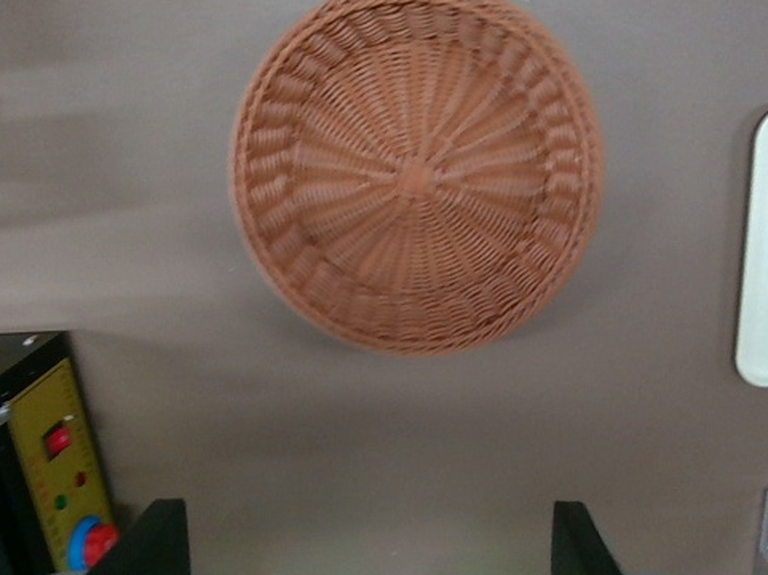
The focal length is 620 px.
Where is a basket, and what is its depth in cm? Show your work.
Position in the image: (419, 158)
Edges: (232, 165), (602, 165)
Size in the image = 602 - 232 = 370 px
Real size ≈ 28.7 cm
Distance from the camera = focal length · real size / size in the image = 620 · 28.7 / 370 = 48.1 cm
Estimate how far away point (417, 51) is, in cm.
49.0
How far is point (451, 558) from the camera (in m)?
0.68
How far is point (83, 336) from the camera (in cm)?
59.6
